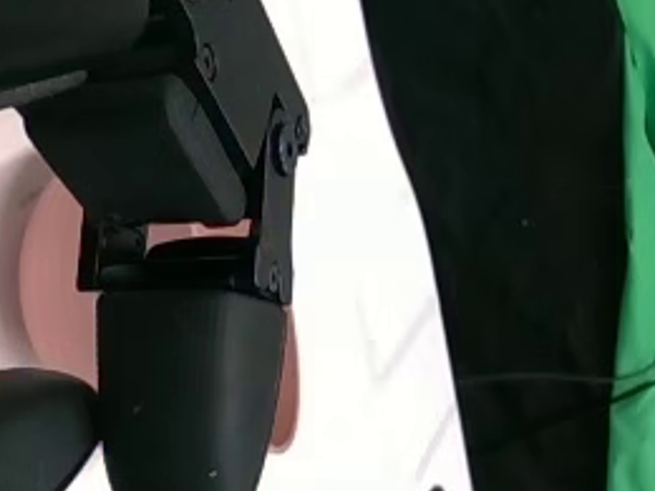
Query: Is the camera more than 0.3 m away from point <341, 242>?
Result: yes
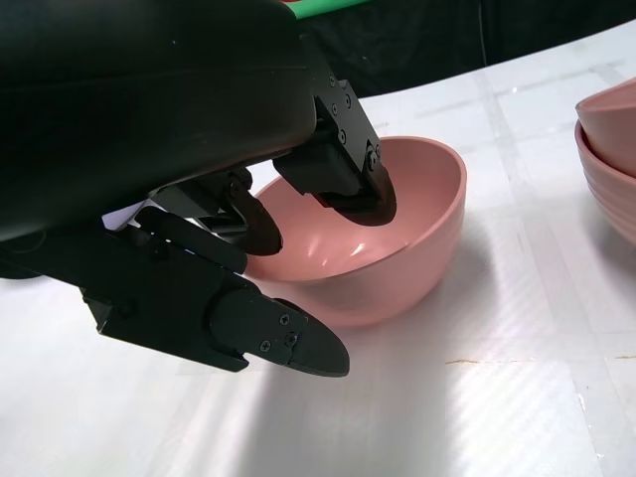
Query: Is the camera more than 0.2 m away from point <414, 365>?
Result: no
